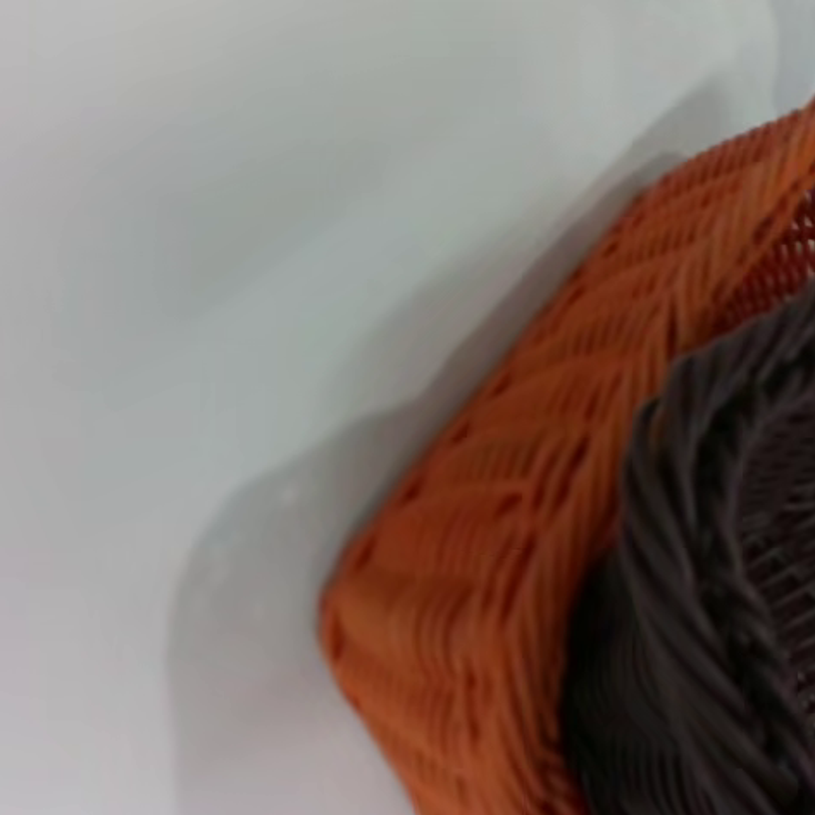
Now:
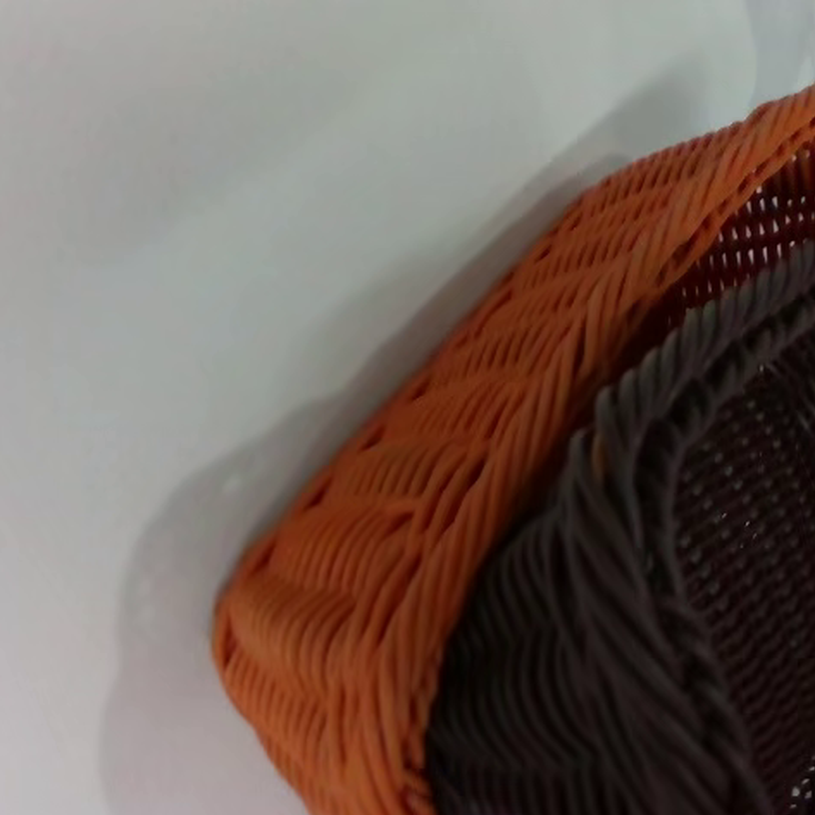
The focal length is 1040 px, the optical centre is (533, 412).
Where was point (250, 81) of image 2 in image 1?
[272, 64]
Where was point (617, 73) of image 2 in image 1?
[659, 68]
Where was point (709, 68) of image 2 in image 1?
[753, 66]
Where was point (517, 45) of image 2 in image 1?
[555, 35]
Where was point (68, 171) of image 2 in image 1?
[73, 155]
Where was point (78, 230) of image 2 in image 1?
[86, 220]
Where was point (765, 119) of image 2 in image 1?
out of view
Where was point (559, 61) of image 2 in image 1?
[598, 53]
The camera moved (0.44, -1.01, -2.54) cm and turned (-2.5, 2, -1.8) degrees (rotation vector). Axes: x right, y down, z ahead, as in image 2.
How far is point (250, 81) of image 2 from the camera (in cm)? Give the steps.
In image 1: (272, 64)
Lens distortion: small
With the camera's turn undone = (272, 64) rotated by (2.5, -2, 1.8) degrees = (241, 0)
Parallax in y = 0 - 81 = -81 px
Pixels from centre = 0 - 412 = -412 px
Depth = (focal length * move down - pixels from centre * move ahead) / parallax = (1040 * (-1.01) - (-412) * (-2.54)) / (-81) = (-1050.4 - 1046.48) / (-81) = -2096.88 / (-81) = 25.9 cm
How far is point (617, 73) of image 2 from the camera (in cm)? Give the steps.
In image 1: (659, 68)
Lens distortion: small
With the camera's turn undone = (659, 68) rotated by (2.5, -2, 1.8) degrees = (636, 22)
Parallax in y = 22 - 73 = -51 px
Pixels from centre = 22 - 412 = -390 px
Depth = (focal length * move down - pixels from centre * move ahead) / parallax = (1040 * (-1.01) - (-390) * (-2.54)) / (-51) = (-1050.4 - 990.6) / (-51) = -2041 / (-51) = 40.0 cm
